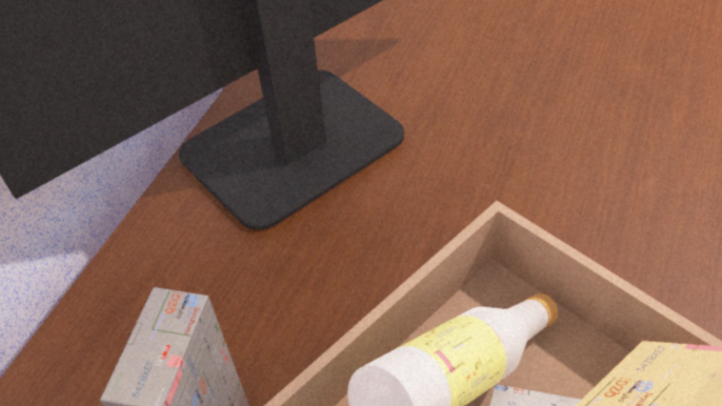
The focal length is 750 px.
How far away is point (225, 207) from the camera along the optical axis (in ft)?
2.62

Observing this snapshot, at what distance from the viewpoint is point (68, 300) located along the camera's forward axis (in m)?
0.73

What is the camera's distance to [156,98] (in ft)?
2.26

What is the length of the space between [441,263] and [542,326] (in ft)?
0.34

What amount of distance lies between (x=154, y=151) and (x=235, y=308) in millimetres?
323

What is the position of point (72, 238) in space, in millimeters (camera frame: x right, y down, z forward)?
(-326, 40, 841)

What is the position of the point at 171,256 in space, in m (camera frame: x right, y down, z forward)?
(-0.194, 0.054, 0.763)

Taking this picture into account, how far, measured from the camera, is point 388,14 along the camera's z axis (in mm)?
1020

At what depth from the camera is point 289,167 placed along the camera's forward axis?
2.701ft

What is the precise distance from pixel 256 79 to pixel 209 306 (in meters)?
0.48

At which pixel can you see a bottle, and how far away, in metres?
(443, 370), 0.517 metres

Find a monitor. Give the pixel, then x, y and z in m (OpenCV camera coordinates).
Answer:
(152, 56), at (-0.184, -0.129, 0.661)

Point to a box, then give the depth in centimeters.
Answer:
(179, 393), 48.6 centimeters

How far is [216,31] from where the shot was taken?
0.69m

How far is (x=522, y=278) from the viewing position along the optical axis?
71.4 centimetres

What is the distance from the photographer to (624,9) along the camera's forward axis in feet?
3.27

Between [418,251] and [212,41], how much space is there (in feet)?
0.93
